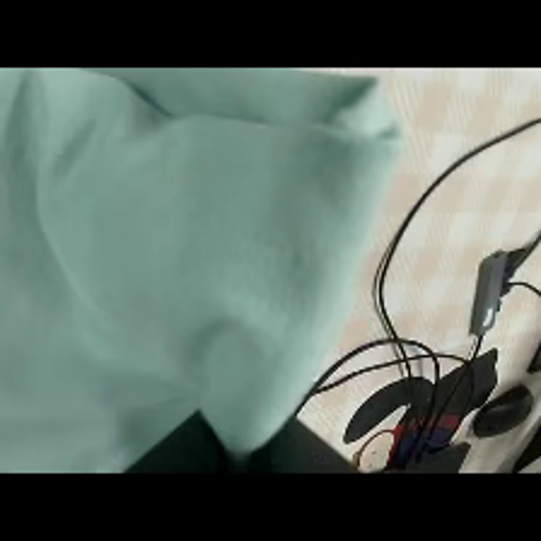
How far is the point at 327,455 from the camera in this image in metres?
0.142

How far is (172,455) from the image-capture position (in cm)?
13.9

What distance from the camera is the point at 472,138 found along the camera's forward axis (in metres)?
0.484

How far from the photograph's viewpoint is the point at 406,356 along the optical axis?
2.001 ft

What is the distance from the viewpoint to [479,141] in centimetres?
49.1

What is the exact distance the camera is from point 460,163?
490mm

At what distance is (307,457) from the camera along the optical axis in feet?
0.455

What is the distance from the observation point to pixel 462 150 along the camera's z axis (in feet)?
1.591
